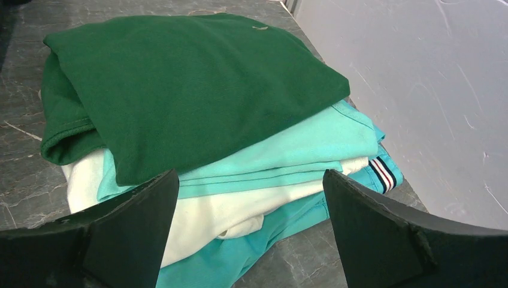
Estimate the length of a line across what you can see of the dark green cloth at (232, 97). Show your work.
True size ≈ 25.7 cm
Opposite edges: (43, 103), (348, 94)
Apparent size = √((348 - 43)² + (103 - 94)²) = 305 px
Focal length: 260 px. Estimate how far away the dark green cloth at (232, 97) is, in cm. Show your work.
Depth = focal length × true size / apparent size = 260 × 25.7 / 305 = 21.9 cm
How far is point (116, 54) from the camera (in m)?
0.220
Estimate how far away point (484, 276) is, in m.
0.050
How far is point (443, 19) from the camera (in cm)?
27.7
